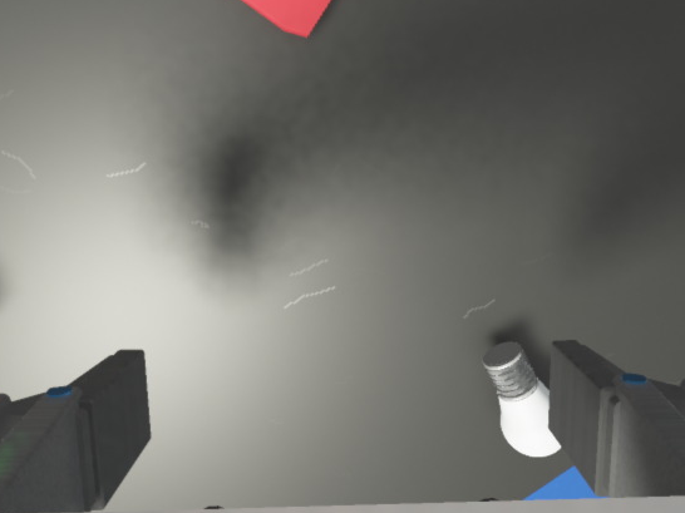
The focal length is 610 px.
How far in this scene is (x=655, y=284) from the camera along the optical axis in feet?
0.664

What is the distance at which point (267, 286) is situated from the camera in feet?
0.645

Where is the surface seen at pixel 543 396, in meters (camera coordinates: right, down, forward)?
(0.065, 0.045, 0.194)

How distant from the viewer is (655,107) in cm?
18.4

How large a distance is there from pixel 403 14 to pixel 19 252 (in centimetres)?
13.5

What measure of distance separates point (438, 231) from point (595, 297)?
60 mm

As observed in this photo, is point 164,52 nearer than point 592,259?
Yes

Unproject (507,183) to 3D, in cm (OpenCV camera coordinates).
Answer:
(5.2, -2.3, 18.9)

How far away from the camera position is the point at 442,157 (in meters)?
0.186

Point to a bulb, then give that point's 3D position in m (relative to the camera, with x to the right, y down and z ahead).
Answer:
(521, 400), at (0.057, 0.046, 0.193)

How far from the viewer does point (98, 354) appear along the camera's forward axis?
7.92 inches

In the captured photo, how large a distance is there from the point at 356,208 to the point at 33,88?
9.8cm

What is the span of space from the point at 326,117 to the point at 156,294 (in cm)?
7.7

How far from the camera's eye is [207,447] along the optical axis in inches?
8.41

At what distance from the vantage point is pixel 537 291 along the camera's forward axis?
0.201 m

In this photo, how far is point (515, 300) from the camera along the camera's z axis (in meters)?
0.202

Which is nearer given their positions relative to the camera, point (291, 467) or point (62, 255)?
point (62, 255)
